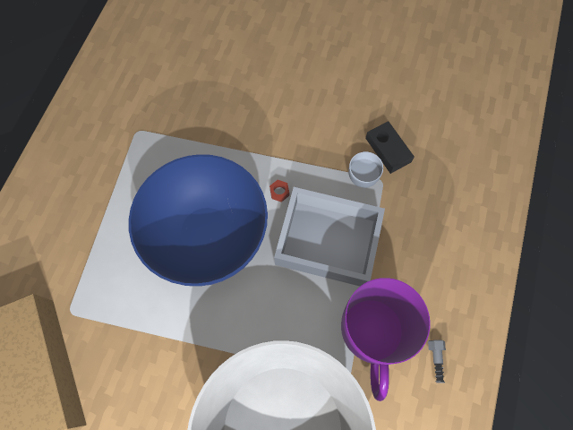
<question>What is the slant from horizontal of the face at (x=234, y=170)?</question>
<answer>75°.</answer>
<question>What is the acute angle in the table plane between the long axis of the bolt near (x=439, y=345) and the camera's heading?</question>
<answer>1°.</answer>
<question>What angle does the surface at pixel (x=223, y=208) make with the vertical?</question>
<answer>77°.</answer>
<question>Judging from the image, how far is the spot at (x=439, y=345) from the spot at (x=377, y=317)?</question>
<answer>3 inches.</answer>
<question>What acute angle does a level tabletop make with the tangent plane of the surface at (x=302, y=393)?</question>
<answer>0°.</answer>
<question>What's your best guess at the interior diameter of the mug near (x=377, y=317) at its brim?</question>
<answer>4 inches.</answer>
